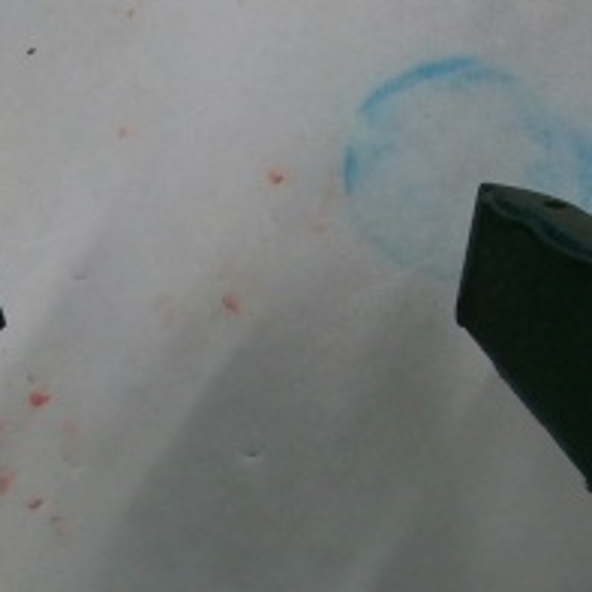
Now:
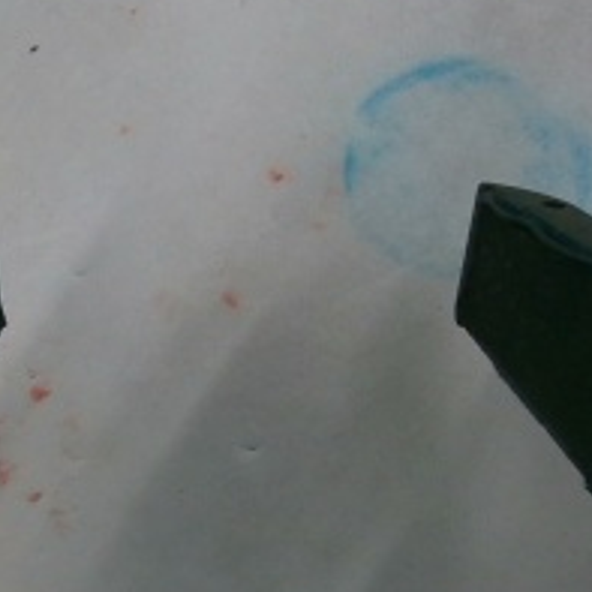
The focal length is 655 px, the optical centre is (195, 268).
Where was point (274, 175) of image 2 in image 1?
[274, 177]
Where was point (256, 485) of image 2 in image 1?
[258, 491]
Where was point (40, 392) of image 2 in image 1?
[39, 397]
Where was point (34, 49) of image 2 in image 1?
[31, 52]
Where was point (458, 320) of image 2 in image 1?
[459, 321]
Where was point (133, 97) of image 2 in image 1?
[131, 99]
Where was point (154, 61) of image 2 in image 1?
[152, 63]
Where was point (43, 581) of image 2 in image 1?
[44, 589]
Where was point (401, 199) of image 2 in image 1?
[402, 201]
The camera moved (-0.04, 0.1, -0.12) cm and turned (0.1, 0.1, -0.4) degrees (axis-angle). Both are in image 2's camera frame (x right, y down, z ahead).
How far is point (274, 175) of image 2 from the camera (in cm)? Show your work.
Same point in image 1: (274, 177)
Lens distortion: small
With the camera's turn undone = (274, 177) rotated by (-0.1, -0.1, 0.4) degrees = (273, 179)
Disparity in y = 179 - 175 = 4 px, too small to triangulate
Estimated depth ~ 14.2 cm
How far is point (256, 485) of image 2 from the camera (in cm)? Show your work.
Same point in image 1: (258, 491)
Lens distortion: small
With the camera's turn undone = (258, 491) rotated by (-0.1, -0.1, 0.4) degrees = (255, 493)
Disparity in y = 493 - 485 = 8 px, too small to triangulate
Estimated depth ~ 11.9 cm
